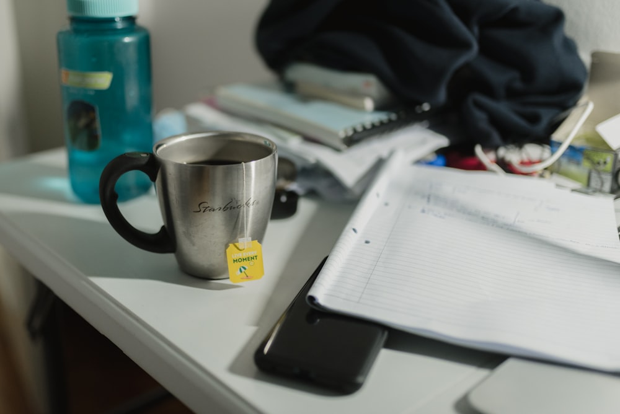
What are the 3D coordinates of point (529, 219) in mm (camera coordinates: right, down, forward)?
(192, 11, 481)

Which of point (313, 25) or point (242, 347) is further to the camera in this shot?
point (313, 25)

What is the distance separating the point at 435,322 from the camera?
351mm

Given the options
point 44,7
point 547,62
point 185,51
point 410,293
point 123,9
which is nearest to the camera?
point 410,293

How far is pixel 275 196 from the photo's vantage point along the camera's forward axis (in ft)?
1.76

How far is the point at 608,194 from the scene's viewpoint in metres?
0.56

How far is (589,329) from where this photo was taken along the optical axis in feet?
1.15

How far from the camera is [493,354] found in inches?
13.8

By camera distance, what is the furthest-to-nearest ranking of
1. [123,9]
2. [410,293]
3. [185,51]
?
1. [185,51]
2. [123,9]
3. [410,293]

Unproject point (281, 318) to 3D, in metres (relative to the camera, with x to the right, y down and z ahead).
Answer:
(-0.02, 0.07, 0.36)

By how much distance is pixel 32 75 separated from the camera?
39.0 inches

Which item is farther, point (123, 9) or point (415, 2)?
point (415, 2)

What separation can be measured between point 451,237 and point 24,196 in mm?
447

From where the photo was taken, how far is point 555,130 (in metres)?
0.66

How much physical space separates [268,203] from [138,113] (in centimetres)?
23

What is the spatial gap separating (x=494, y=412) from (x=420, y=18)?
496 mm

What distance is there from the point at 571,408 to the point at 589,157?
37 centimetres

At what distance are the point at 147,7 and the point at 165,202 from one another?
87 cm

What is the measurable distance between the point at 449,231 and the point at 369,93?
0.91 feet

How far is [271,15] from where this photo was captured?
0.75 meters

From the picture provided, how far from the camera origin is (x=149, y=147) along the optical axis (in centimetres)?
60

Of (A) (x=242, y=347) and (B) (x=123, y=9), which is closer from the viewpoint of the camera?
(A) (x=242, y=347)

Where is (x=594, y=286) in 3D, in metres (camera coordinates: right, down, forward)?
(0.20, 0.06, 0.39)
